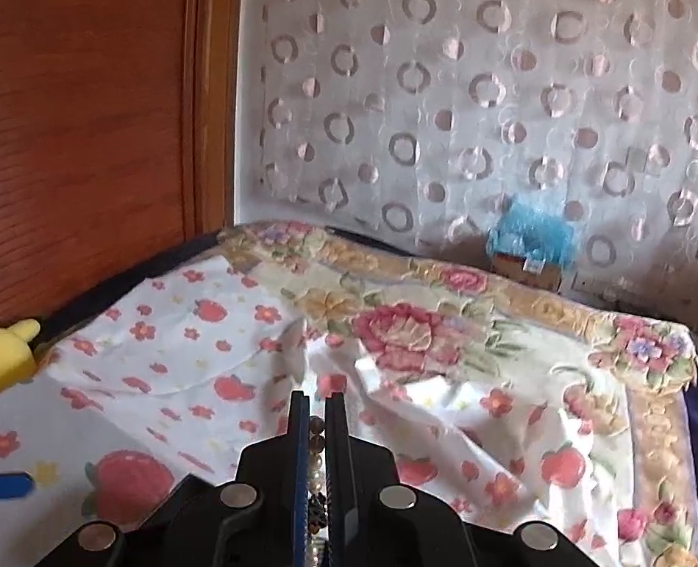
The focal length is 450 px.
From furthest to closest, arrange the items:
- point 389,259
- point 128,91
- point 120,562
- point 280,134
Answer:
point 280,134, point 389,259, point 128,91, point 120,562

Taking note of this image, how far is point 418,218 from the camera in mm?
2050

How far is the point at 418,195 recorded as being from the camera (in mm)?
2004

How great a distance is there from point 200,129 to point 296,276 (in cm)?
52.3

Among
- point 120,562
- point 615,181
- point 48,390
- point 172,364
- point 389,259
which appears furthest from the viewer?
point 615,181

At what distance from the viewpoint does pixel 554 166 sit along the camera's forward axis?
5.699ft

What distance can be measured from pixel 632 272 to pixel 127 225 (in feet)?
6.268

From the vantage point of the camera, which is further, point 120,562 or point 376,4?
point 376,4

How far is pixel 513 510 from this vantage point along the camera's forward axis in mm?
559

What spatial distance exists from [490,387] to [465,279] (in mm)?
478

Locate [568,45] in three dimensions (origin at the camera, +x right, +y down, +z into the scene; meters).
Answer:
(0.897, -0.951, 1.485)

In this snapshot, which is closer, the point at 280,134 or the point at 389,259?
the point at 389,259

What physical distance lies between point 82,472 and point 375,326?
0.816m

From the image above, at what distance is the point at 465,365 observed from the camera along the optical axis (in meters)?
0.963

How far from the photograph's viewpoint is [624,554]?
20.67 inches

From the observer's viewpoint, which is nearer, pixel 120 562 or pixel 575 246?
pixel 120 562

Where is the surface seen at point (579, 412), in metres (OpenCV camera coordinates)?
(0.489, 0.267, 0.840)

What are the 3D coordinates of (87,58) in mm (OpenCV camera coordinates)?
(-575, -514, 802)

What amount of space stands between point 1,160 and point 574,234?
6.558 ft

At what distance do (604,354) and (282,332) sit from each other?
81.6 centimetres

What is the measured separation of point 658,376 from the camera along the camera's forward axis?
93.7 centimetres

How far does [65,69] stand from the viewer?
76.0cm

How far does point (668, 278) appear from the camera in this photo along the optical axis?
1624 mm
